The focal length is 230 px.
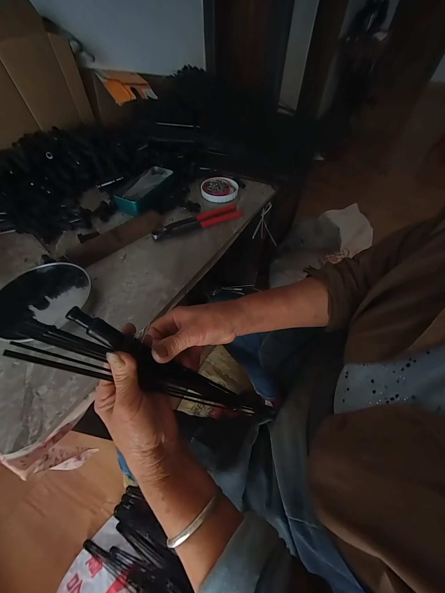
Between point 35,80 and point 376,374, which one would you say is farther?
point 35,80

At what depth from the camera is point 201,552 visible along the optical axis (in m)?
0.187

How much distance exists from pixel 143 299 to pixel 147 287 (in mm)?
24

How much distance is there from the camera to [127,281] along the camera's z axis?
0.397 m

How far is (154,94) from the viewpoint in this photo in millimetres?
794

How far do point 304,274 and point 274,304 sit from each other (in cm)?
80.2

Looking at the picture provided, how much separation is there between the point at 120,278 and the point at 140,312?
3.37 inches

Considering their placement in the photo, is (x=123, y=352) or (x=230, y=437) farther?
(x=230, y=437)

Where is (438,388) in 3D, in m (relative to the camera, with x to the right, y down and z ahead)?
(0.149, 0.064, 0.158)

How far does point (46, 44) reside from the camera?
561mm

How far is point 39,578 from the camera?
28.22 inches

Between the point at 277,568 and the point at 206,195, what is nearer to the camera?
the point at 277,568

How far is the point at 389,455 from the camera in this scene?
16.1 cm

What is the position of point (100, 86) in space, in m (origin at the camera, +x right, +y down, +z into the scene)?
(-0.377, -0.647, 0.705)

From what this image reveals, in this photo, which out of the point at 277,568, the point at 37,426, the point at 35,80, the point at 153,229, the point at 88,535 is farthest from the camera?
the point at 88,535

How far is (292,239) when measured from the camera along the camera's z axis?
3.671 feet

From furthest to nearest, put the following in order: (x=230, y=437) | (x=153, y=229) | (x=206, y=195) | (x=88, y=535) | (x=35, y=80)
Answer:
(x=88, y=535) → (x=35, y=80) → (x=206, y=195) → (x=153, y=229) → (x=230, y=437)

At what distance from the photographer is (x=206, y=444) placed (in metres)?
0.400

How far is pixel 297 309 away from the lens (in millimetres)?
316

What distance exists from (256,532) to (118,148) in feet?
2.622

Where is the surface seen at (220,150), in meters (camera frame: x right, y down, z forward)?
(-0.005, -0.426, 0.671)

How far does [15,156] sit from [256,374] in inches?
33.30

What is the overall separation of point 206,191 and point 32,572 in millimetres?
1272
